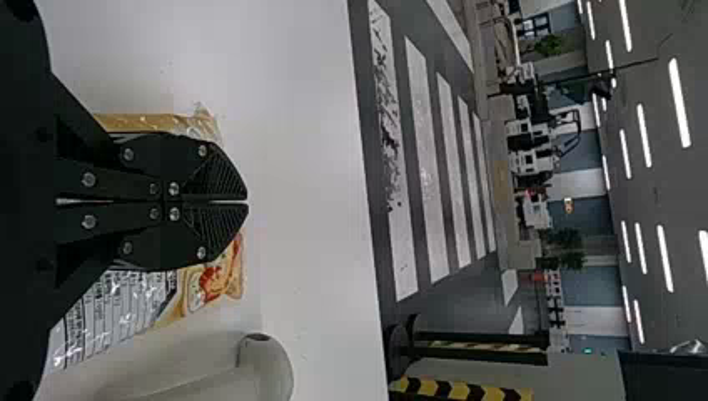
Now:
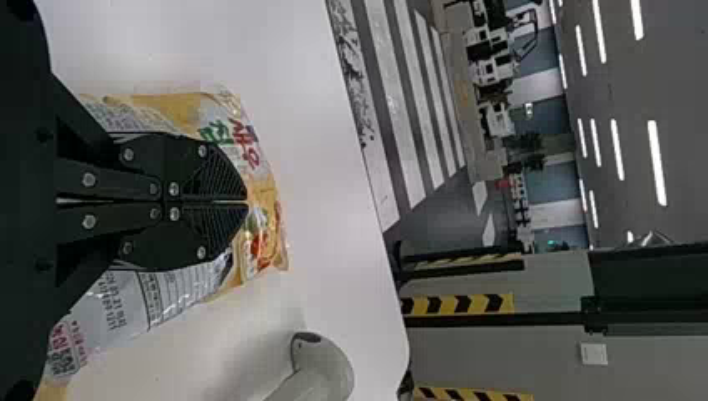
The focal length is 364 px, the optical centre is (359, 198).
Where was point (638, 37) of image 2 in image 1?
[685, 146]
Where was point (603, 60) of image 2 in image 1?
[648, 165]
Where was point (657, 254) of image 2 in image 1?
[705, 365]
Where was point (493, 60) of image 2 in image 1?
[533, 152]
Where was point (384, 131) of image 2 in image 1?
[413, 200]
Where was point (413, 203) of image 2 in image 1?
[434, 277]
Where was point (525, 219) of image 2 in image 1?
[559, 320]
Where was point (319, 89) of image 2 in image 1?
[330, 114]
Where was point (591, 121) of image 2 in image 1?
[636, 225]
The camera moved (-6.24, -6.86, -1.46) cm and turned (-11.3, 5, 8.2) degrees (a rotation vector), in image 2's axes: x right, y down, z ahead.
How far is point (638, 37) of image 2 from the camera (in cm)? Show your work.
In image 1: (685, 146)
Lens distortion: small
With the camera's turn undone = (685, 146) rotated by (11.3, -5, -8.2) degrees = (633, 32)
Shift in x = 633 − 638 = -5 px, too small to triangulate
Depth ≈ 500.9 cm
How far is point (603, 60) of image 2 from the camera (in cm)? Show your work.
In image 1: (648, 165)
Lens distortion: small
With the camera's turn undone = (648, 165) rotated by (11.3, -5, -8.2) degrees = (599, 56)
Shift in x = 599 − 603 = -4 px, too small to triangulate
Depth ≈ 703.4 cm
